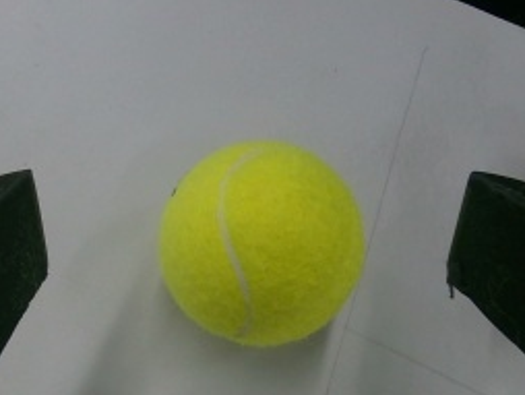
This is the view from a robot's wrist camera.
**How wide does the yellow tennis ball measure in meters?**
approx. 0.061 meters

